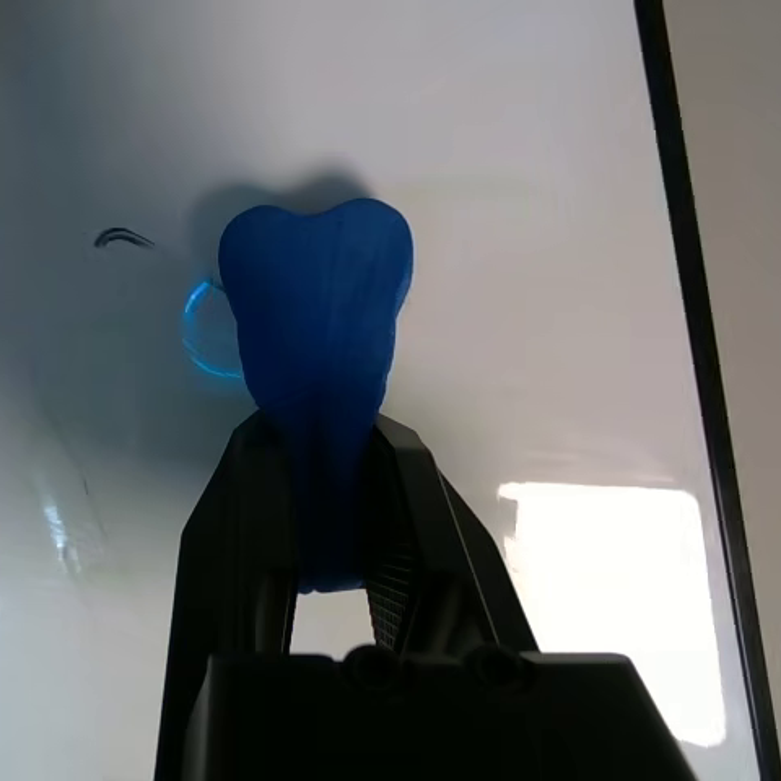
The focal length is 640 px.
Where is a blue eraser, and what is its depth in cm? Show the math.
Location: (314, 283)
Edges: (312, 216), (341, 589)
Apparent size = √((341 − 312)² + (589 − 216)²) = 374 px
True size ≈ 7.2 cm
Distance = focal length × true size ÷ apparent size = 640 × 7.2 ÷ 374 = 12.3 cm
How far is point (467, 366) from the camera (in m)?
0.15
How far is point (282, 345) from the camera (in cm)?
11.9
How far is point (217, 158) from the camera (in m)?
0.14
